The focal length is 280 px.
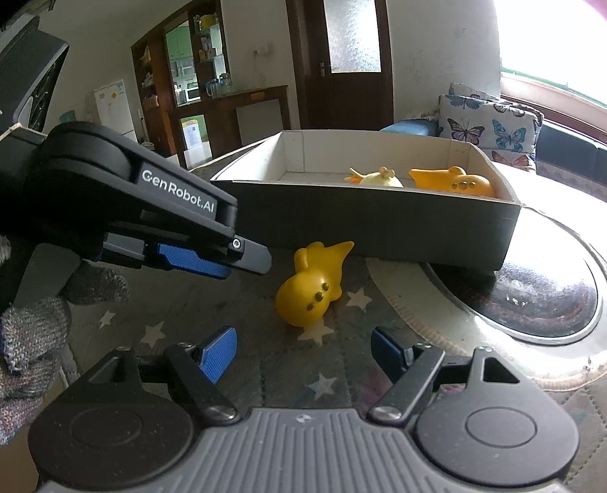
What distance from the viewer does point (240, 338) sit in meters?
0.191

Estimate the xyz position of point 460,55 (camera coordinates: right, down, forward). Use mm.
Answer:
(1021, -1343, 1246)

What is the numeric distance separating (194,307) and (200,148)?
13.048ft

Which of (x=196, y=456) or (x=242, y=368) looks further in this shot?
(x=242, y=368)

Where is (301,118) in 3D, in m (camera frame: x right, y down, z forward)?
(-0.013, -1.276, 2.273)

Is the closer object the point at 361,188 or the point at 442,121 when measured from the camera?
the point at 361,188

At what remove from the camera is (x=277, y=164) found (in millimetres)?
383

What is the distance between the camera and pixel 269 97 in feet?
6.743

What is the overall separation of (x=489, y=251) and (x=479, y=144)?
1424 millimetres

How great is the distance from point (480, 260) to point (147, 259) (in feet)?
0.850

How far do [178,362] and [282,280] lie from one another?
0.528 feet

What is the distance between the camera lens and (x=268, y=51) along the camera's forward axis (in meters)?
1.989

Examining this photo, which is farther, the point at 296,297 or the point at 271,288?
the point at 271,288

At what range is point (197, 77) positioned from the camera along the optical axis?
2666mm

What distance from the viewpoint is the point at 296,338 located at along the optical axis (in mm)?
187

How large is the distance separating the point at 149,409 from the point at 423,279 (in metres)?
0.218

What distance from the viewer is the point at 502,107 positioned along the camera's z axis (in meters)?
1.064

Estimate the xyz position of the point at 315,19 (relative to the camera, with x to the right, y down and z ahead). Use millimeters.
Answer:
(103, -2123, 1784)

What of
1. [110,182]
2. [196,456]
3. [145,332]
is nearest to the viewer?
[196,456]

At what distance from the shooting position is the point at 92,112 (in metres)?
2.660

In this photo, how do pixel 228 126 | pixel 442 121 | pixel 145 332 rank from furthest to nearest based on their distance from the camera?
pixel 228 126, pixel 442 121, pixel 145 332

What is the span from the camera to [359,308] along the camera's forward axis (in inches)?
7.97

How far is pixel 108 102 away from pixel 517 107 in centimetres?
438.7
